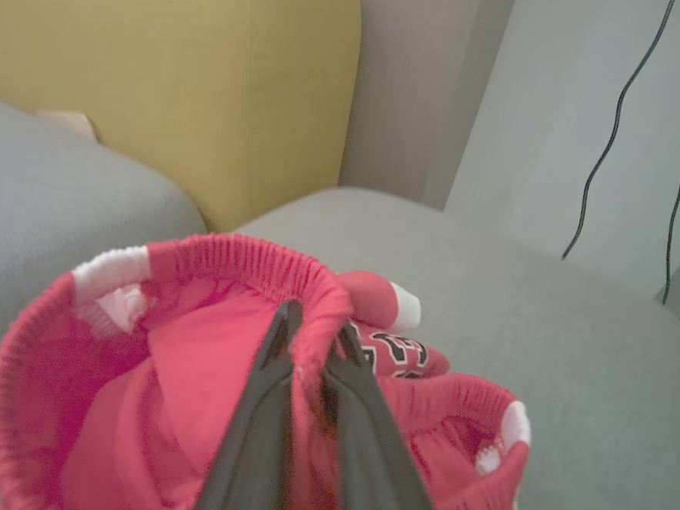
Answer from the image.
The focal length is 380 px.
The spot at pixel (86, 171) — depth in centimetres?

57.5 cm

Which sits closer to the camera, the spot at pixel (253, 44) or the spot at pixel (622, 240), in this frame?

the spot at pixel (253, 44)

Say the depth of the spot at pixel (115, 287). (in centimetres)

10.6 cm

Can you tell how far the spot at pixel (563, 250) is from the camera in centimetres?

83.1 cm

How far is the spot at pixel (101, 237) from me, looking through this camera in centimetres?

46.2 cm

